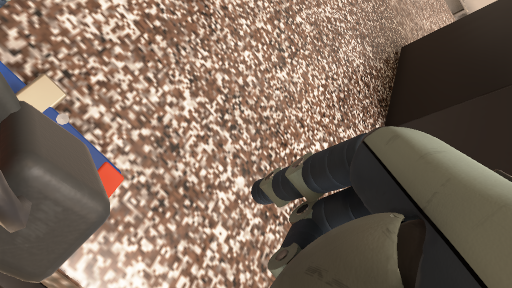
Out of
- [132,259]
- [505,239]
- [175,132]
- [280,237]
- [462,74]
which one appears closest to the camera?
[505,239]

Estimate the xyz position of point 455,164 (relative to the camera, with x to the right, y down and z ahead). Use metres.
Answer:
(0.042, 0.004, 0.087)

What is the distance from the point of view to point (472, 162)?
0.091m

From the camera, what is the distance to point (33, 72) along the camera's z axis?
0.264 metres

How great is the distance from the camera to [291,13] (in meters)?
0.528

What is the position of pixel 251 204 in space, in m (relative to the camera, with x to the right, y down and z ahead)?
(-0.004, 0.053, 0.368)

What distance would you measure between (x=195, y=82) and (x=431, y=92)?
0.392m

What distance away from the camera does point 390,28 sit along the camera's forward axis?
0.783 meters

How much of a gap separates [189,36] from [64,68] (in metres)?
0.129

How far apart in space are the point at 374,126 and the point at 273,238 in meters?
0.294

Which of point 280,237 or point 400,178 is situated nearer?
point 400,178

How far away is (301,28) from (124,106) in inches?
11.89

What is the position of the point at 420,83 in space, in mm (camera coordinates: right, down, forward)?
(255, -94, 646)

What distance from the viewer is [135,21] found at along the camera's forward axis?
33.8cm

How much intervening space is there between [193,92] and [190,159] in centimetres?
6.3

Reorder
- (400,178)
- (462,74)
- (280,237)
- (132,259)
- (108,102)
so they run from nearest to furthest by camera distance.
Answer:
(400,178) < (132,259) < (108,102) < (280,237) < (462,74)

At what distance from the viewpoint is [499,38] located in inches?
23.45

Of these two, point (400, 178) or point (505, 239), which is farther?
point (400, 178)

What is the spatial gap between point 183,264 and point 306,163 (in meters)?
0.185

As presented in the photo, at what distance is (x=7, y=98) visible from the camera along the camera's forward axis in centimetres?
6.9

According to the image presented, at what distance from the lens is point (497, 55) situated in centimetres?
56.8

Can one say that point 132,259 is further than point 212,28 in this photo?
No

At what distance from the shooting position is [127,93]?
31.0 centimetres
